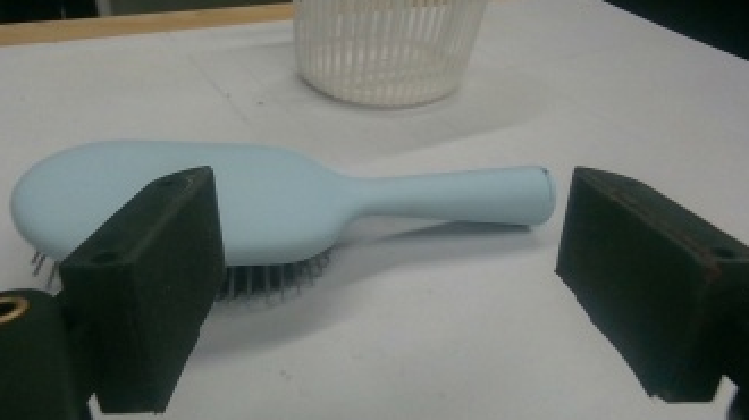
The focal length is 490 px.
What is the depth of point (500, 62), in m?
0.428
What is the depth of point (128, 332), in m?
0.073
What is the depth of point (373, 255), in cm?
22.6
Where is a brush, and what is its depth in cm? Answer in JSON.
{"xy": [289, 203], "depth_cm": 18.9}
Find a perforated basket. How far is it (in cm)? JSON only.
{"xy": [389, 12], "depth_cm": 28.8}
